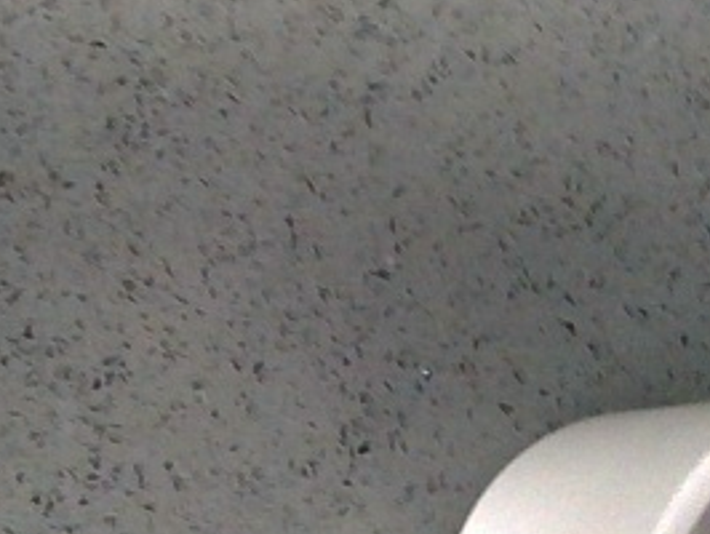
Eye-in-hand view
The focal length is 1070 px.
Operator: Relative to the camera, is the surface at (228, 415) farther off than the surface at (559, 86)? Format: JSON
Robot: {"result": false}
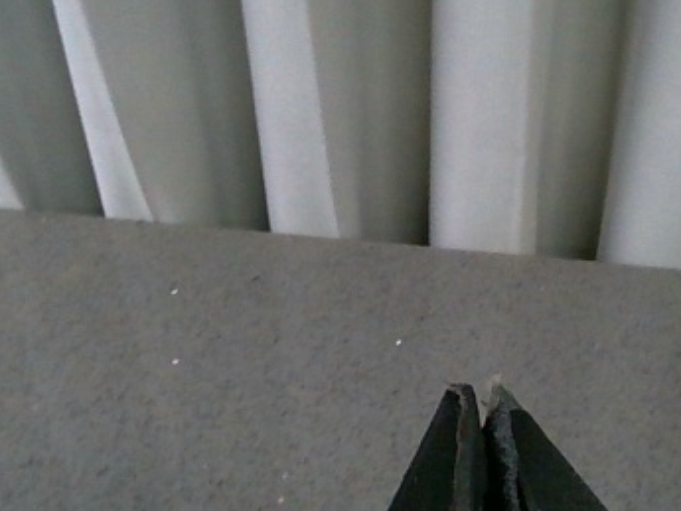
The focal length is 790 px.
Operator: Relative to the camera, is the surface at (529, 377) farther off than the surface at (573, 488)? Format: JSON
Robot: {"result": true}
